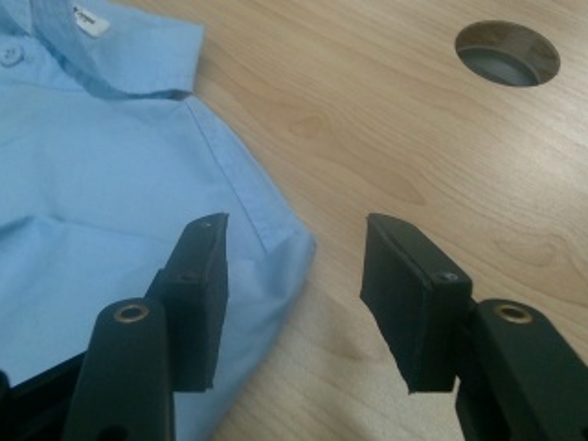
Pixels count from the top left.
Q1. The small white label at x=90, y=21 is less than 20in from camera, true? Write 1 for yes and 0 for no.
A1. 1

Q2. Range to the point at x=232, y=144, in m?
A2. It's about 0.161m away.

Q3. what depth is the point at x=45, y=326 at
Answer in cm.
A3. The depth is 12.4cm.

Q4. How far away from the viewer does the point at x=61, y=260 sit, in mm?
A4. It's about 134mm away.

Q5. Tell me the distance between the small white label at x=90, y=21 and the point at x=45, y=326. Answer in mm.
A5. Looks like 156mm.

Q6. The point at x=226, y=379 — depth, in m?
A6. That's 0.109m.

